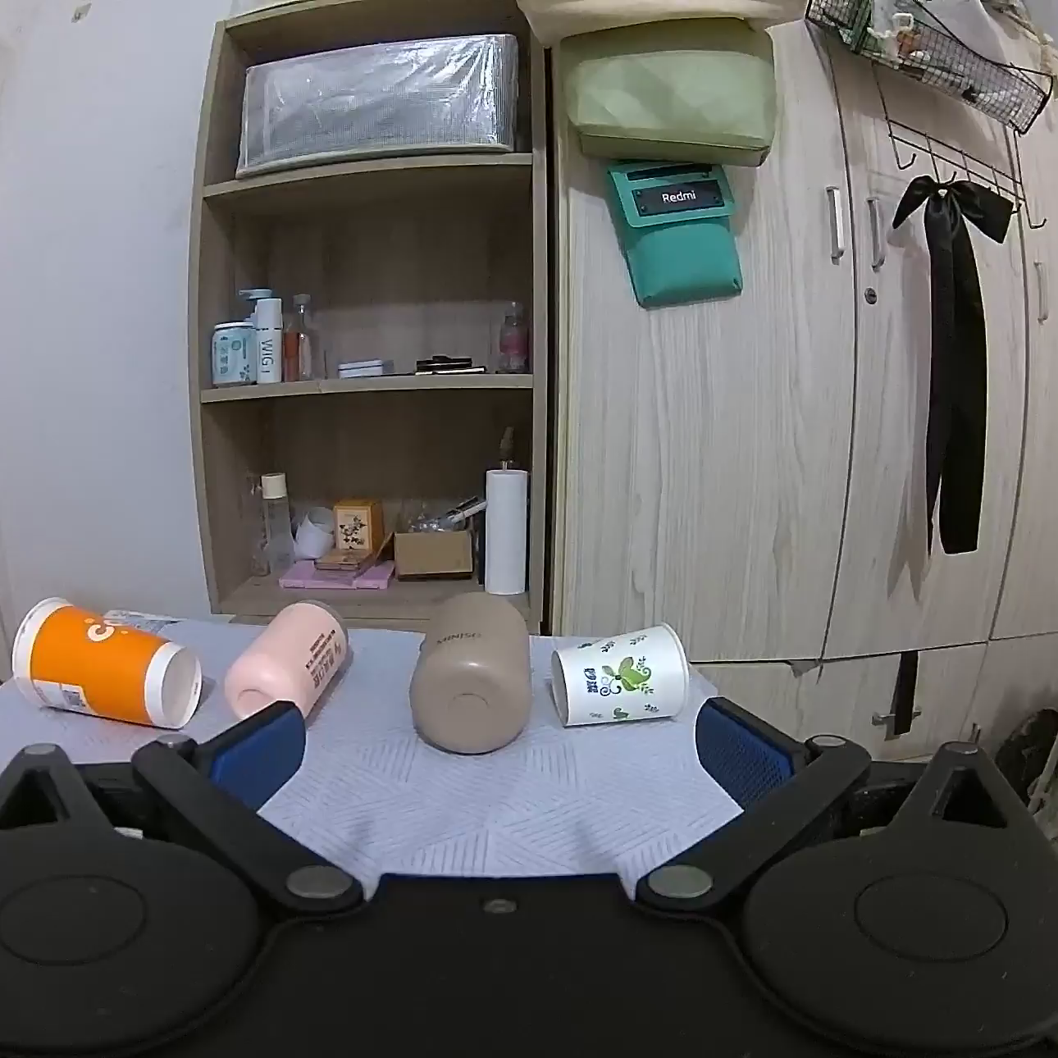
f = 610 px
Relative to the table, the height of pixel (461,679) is 0.057 m.
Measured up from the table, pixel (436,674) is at 0.058 m.
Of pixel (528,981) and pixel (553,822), pixel (528,981) is higher.
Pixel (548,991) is 0.177 m above the table.
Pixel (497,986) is 0.177 m above the table.
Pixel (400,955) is 0.176 m above the table.
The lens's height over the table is 0.225 m.
